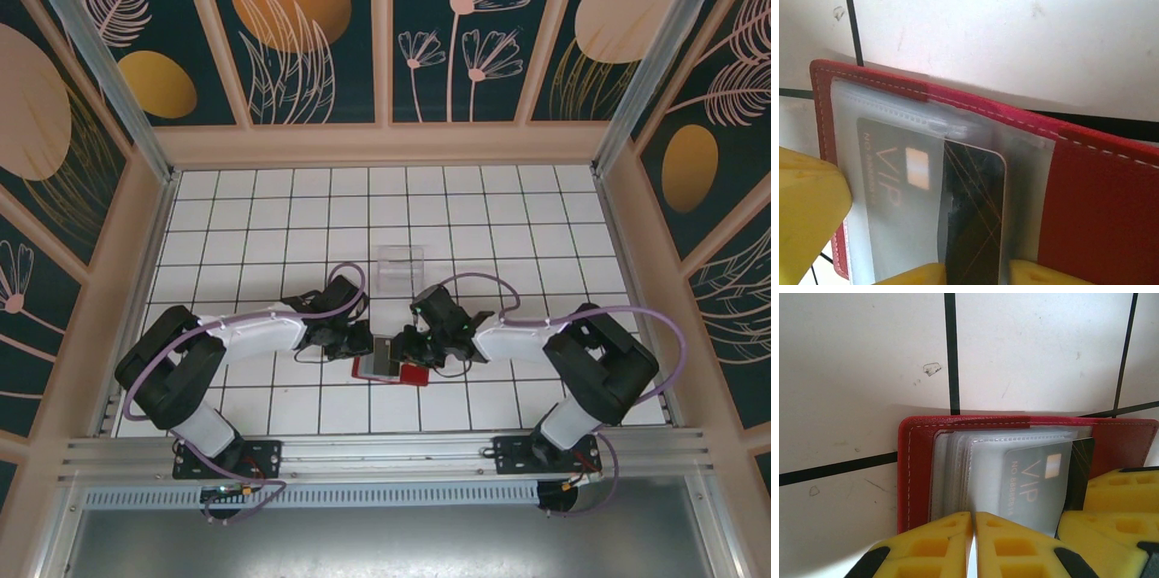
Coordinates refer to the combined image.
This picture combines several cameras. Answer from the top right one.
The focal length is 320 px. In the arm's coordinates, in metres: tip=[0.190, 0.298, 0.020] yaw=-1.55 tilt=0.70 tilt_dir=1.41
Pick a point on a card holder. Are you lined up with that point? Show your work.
Card holder: at (1133, 221)
Where the gripper would land if lowered straight down: (977, 278)
Error right in the picture ≈ 0.038 m
Error up in the picture ≈ 0.030 m
Picture right, in the arm's axes = (cos(yaw), sin(yaw)) = (cos(-1.55), sin(-1.55)) = (0.021, -1.000)
Picture up, in the arm's axes = (-sin(yaw), cos(yaw)) = (1.000, 0.021)
Move = error right × picture right + error up × picture up = 0.038 × (0.021, -1.000) + 0.030 × (1.000, 0.021) = (0.031, -0.037) m
New position = tip + move = (0.190, 0.298) + (0.031, -0.037) = (0.221, 0.261) m
Distance to move = √(0.031² + (-0.037)²) = 0.048 m
Lined up (within 0.02 m)? 0.048 ≥ 0.02, so no
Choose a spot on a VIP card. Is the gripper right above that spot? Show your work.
VIP card: at (897, 181)
Where the gripper would land if lowered straight down: (977, 278)
Error right in the picture ≈ -0.030 m
Error up in the picture ≈ 0.024 m
Picture right, in the arm's axes = (cos(yaw), sin(yaw)) = (cos(-1.55), sin(-1.55)) = (0.021, -1.000)
Picture up, in the arm's axes = (-sin(yaw), cos(yaw)) = (1.000, 0.021)
Move = error right × picture right + error up × picture up = -0.030 × (0.021, -1.000) + 0.024 × (1.000, 0.021) = (0.023, 0.031) m
New position = tip + move = (0.190, 0.298) + (0.023, 0.031) = (0.213, 0.329) m
Distance to move = √(0.023² + 0.031²) = 0.039 m
Lined up (within 0.02 m)? 0.039 ≥ 0.02, so no
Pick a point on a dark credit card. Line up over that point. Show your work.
Dark credit card: at (974, 205)
Where the gripper would land if lowered straight down: (977, 278)
Error right in the picture ≈ 0.003 m
Error up in the picture ≈ 0.026 m
Picture right, in the arm's axes = (cos(yaw), sin(yaw)) = (cos(-1.55), sin(-1.55)) = (0.021, -1.000)
Picture up, in the arm's axes = (-sin(yaw), cos(yaw)) = (1.000, 0.021)
Move = error right × picture right + error up × picture up = 0.003 × (0.021, -1.000) + 0.026 × (1.000, 0.021) = (0.026, -0.002) m
New position = tip + move = (0.190, 0.298) + (0.026, -0.002) = (0.216, 0.296) m
Distance to move = √(0.026² + (-0.002)²) = 0.026 m
Lined up before the move (within 0.02 m)? 0.026 ≥ 0.02, so no
